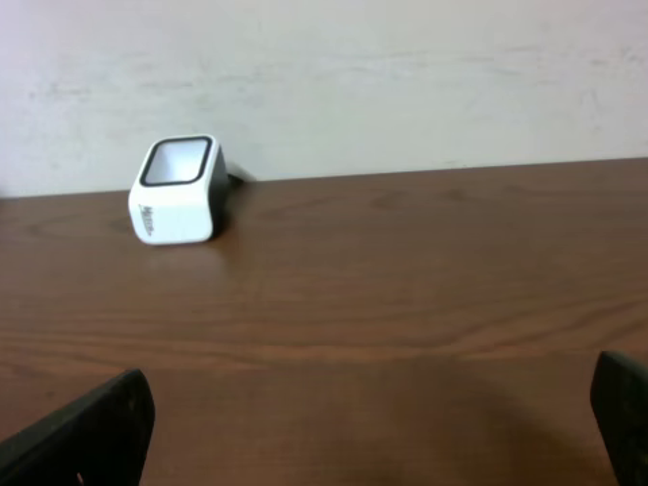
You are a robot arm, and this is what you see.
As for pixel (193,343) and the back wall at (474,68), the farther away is the back wall at (474,68).
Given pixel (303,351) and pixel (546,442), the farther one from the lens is pixel (303,351).
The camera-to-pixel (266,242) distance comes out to 48.8 cm.
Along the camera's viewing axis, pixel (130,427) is 9.1 cm out.
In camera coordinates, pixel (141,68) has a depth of 57.2 cm.
